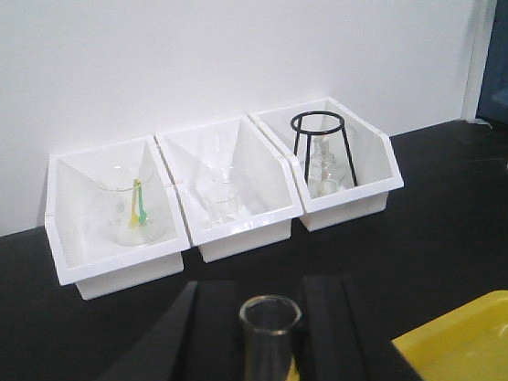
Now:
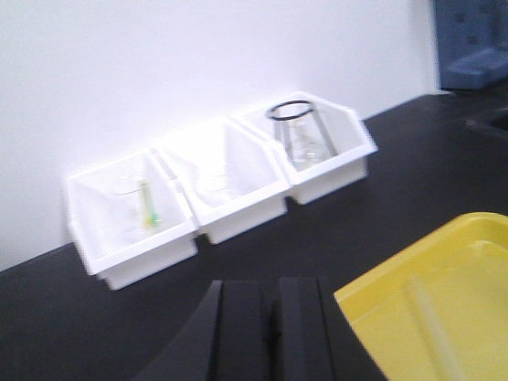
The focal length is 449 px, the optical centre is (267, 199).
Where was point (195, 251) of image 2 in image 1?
[183, 267]
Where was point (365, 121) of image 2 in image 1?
[390, 140]
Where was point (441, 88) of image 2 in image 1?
[478, 116]
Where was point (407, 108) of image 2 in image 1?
[439, 133]
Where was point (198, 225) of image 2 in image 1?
[191, 244]
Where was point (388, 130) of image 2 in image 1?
[415, 157]
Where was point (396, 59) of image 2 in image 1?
[437, 78]
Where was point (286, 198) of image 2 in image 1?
[293, 220]
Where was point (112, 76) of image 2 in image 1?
[120, 49]
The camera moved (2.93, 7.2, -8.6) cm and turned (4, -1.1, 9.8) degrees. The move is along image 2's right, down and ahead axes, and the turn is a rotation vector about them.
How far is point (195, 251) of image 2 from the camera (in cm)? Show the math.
Same point in image 1: (183, 267)
Lens distortion: small
Without the rotation = (183, 267) rotated by (-4, 1.1, -9.8) degrees = (206, 312)
Disparity in y = 312 − 251 = 61 px
Pixels from centre = 312 − 199 = 113 px
Depth = (focal length × move down − pixels from centre × move ahead) / disparity = (449 × 7.2 − 113 × (-8.6)) / 61 = (3232.8 − (-971.8)) / 61 = 4204.6 / 61 = 68.9 cm
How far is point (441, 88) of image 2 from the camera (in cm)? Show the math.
Same point in image 1: (478, 116)
Lens distortion: small
Without the rotation = (478, 116) rotated by (-4, 1.1, -9.8) degrees = (471, 112)
Disparity in x = 471 − 441 = 30 px
Pixels from centre = 471 − 267 = 204 px
Depth = (focal length × move right − pixels from centre × move ahead) / disparity = (449 × 2.93 − 204 × (-8.6)) / 30 = (1315.57 − (-1754.4)) / 30 = 3069.97 / 30 = 102.3 cm
